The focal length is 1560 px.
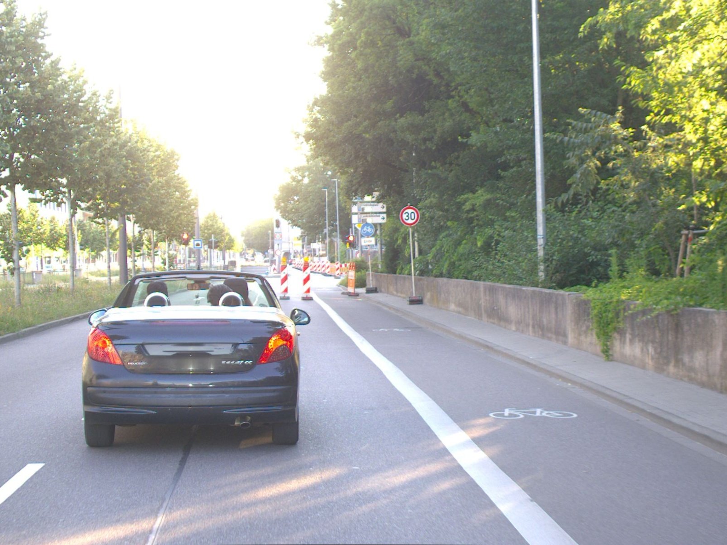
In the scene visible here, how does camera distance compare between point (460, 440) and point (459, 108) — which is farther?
point (459, 108)

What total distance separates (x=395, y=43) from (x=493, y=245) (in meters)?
7.41

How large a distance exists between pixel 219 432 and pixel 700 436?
3963mm

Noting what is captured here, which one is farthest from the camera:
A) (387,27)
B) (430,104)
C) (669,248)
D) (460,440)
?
(430,104)

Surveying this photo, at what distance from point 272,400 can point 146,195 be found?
4696 centimetres

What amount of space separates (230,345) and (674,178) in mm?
17282

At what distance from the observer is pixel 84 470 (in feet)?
36.4

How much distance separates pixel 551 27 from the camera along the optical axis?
29.2m

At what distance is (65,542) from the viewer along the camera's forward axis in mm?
8291

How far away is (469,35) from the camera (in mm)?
32181

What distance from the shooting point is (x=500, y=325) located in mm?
30550

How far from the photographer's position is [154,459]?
1164 cm

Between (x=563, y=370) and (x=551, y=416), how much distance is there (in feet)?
15.6

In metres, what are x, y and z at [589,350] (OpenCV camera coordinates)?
(3.23, 1.11, 22.30)

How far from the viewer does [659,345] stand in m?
18.1

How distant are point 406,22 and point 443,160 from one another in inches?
469

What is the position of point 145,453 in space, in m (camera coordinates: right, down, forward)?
(-1.66, 1.38, 11.85)

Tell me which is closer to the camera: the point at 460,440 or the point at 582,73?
the point at 460,440

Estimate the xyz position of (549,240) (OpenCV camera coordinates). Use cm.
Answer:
(365, -62, 3056)

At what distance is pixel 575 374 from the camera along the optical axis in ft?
60.4

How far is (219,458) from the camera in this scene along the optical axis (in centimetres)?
1153

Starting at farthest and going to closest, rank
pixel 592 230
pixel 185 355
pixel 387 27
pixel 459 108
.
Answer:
pixel 459 108 → pixel 387 27 → pixel 592 230 → pixel 185 355

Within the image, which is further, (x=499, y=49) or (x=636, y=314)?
(x=499, y=49)
